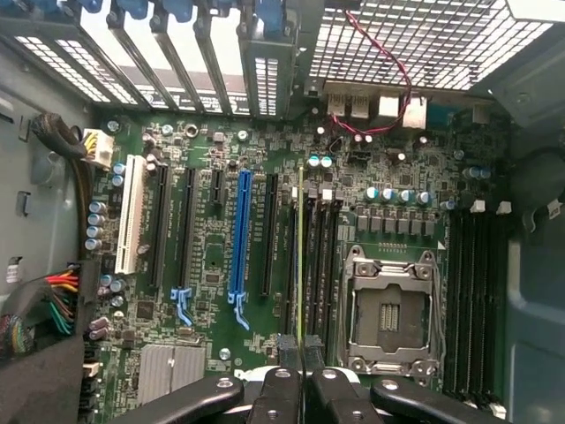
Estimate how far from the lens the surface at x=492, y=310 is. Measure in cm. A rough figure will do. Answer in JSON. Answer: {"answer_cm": 26}
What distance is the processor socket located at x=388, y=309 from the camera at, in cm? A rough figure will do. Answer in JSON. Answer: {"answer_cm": 26}
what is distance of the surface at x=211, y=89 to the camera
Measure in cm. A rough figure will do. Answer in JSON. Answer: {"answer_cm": 22}
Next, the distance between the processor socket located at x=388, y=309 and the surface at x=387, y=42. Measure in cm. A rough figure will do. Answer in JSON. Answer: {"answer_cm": 18}
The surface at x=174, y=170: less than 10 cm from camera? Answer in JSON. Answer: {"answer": false}
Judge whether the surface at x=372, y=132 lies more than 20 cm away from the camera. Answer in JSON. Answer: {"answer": true}
